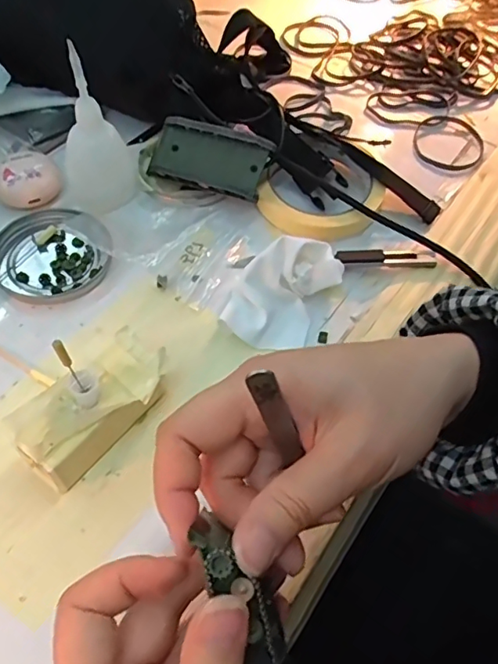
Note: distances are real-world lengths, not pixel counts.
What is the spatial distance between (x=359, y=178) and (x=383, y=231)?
0.206 ft

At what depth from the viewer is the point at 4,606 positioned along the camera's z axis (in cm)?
24.9

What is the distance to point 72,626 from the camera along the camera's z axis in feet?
0.599

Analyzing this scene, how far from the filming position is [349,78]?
1.655 feet

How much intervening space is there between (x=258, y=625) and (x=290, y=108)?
42.1 centimetres

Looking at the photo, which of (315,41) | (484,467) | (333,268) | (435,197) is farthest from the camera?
(315,41)

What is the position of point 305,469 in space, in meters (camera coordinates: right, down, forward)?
(0.020, 0.049, 0.192)

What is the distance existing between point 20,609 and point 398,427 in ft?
0.637

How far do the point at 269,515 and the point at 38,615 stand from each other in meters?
0.139

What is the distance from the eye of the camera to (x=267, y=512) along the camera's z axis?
0.185 m

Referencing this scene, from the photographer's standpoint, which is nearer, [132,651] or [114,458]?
[132,651]

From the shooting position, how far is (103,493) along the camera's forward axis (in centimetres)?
28.1

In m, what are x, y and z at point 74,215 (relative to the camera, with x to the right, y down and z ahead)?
(-0.124, -0.083, 0.381)

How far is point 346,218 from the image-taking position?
385mm

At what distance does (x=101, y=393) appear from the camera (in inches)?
10.89

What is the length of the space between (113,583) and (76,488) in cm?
10.2

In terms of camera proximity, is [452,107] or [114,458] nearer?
[114,458]

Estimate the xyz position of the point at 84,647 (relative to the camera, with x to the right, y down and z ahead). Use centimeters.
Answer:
(-5.5, 10.5, 17.9)

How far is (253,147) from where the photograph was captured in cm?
37.9

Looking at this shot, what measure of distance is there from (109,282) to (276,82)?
280 millimetres

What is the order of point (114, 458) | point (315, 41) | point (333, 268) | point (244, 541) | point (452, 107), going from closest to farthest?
point (244, 541), point (114, 458), point (333, 268), point (452, 107), point (315, 41)

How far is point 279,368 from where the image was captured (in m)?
0.202

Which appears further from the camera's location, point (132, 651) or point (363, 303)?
point (363, 303)
